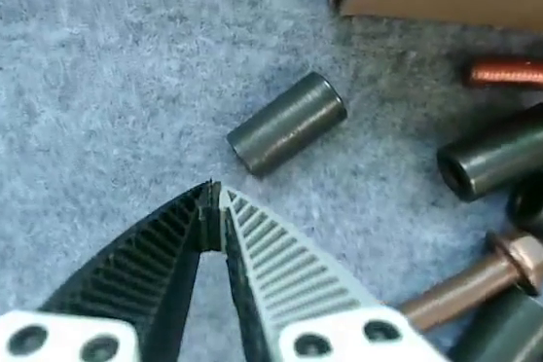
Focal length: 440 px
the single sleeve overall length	33 millimeters
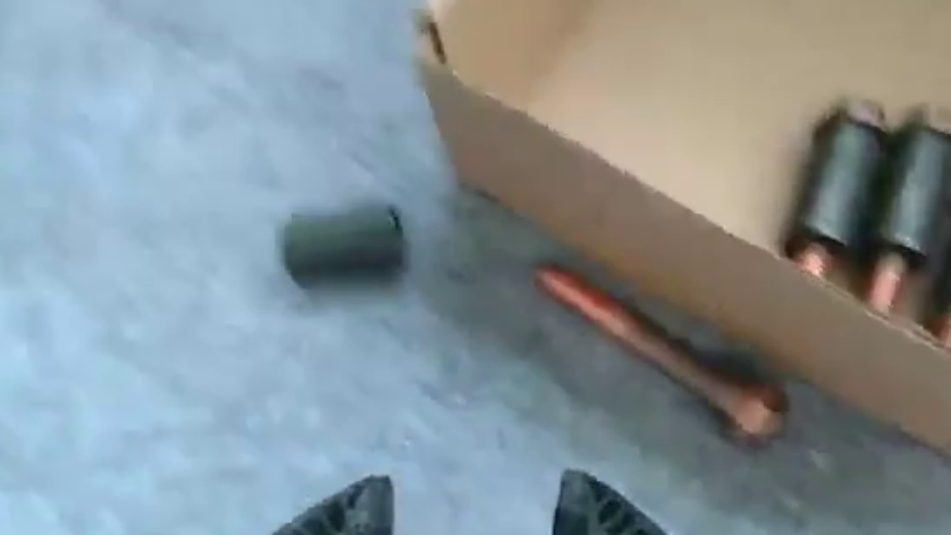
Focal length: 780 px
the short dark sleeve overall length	38 millimeters
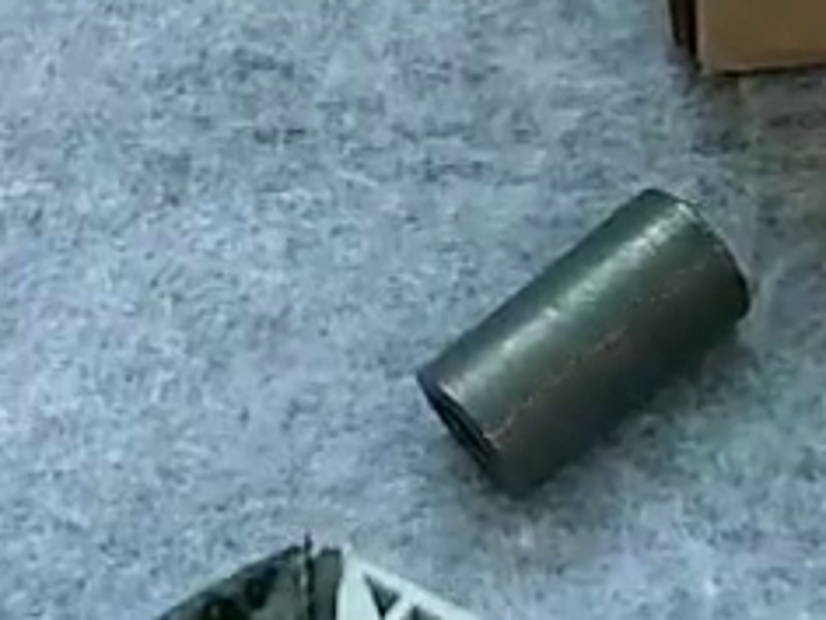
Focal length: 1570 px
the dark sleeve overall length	35 millimeters
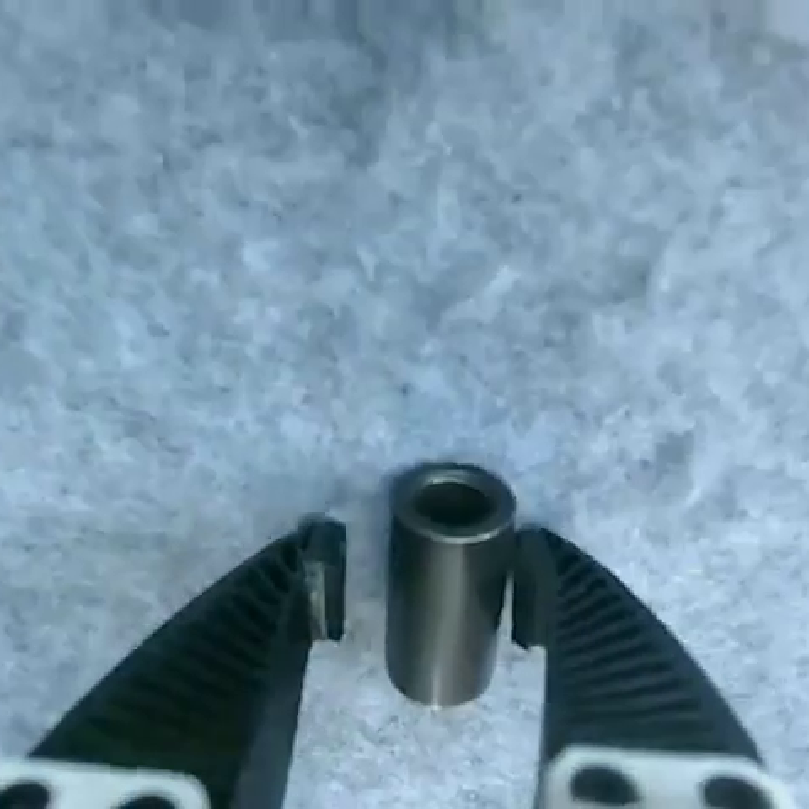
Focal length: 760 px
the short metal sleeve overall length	38 millimeters
